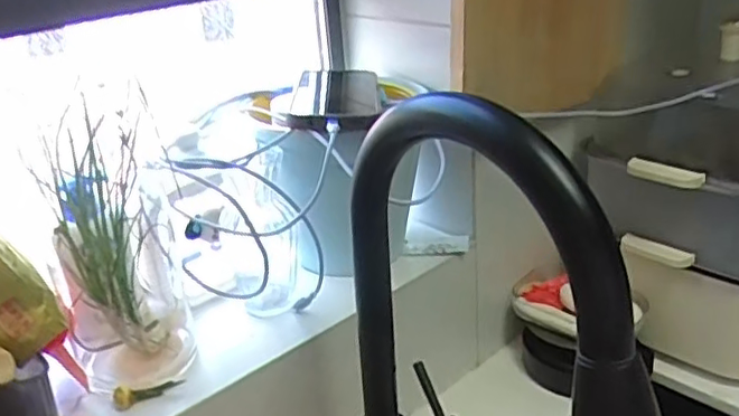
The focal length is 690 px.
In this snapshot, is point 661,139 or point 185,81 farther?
point 185,81

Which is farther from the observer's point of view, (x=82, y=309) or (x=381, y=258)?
(x=82, y=309)

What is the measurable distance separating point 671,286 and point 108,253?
0.55m

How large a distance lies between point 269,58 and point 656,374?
588 millimetres

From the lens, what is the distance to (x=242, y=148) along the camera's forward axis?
63.5 centimetres

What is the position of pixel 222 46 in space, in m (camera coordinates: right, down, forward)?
(-0.187, -0.205, 0.880)

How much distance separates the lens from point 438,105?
38.2cm

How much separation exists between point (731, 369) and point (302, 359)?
45.4cm

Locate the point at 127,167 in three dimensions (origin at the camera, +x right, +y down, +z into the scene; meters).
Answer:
(-0.178, -0.030, 0.509)

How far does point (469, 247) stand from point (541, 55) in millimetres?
213

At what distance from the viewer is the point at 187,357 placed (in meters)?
0.60

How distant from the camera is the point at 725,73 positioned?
726 millimetres

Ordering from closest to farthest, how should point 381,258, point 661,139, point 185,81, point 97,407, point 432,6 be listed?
1. point 381,258
2. point 97,407
3. point 432,6
4. point 661,139
5. point 185,81

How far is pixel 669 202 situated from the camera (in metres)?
0.69

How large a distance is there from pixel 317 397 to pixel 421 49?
356 mm

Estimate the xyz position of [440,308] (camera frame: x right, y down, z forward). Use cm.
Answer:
(7.5, 10.6, 73.2)

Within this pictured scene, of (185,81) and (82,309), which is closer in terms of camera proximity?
(82,309)

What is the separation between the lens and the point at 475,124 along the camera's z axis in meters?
0.37

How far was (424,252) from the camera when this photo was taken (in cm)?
72.0

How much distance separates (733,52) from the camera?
70.4cm

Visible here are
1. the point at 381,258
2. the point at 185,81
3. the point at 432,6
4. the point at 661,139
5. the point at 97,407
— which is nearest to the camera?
the point at 381,258

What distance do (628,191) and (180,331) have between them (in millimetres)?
455

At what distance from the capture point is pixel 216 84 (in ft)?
3.01
